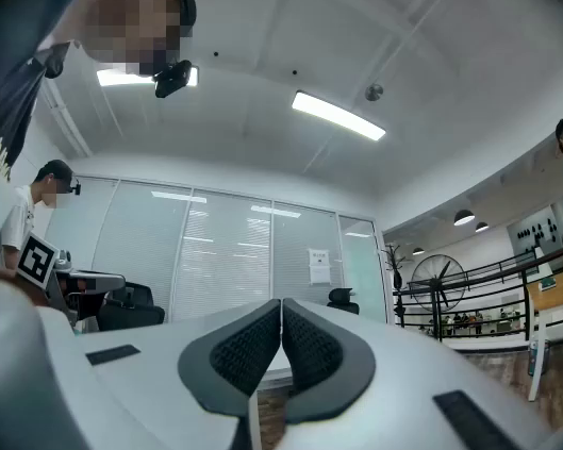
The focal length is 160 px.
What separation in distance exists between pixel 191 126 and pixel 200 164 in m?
0.896

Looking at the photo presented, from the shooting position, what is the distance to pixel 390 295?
234.6cm

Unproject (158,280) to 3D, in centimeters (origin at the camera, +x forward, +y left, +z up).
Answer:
(144.2, 132.5, -59.6)

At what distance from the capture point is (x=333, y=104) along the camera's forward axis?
52.97 inches

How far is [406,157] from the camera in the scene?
235.0 cm

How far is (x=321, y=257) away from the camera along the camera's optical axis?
216.1 centimetres

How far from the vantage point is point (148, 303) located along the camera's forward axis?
3.142 feet

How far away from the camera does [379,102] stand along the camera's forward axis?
1863mm

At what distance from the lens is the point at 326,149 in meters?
2.731

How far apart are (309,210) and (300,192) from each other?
0.319 m

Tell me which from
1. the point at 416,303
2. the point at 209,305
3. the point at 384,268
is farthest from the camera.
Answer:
the point at 384,268

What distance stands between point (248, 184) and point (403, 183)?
8.695 ft

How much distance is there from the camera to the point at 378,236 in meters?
2.723

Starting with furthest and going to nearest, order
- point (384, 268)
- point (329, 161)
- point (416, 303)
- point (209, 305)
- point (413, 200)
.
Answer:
point (329, 161), point (384, 268), point (413, 200), point (416, 303), point (209, 305)

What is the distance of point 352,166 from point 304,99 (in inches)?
84.32

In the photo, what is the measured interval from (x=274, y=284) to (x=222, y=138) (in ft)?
7.670

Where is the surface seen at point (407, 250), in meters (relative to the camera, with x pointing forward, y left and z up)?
(3.497, -3.228, -0.667)

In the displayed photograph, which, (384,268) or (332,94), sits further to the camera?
(384,268)

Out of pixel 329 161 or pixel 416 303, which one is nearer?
pixel 416 303

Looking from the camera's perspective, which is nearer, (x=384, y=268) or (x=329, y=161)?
(x=384, y=268)

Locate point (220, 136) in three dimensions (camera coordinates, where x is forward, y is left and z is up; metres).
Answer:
(2.364, 1.000, 1.449)

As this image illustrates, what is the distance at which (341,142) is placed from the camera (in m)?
2.567

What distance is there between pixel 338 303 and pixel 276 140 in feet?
8.642
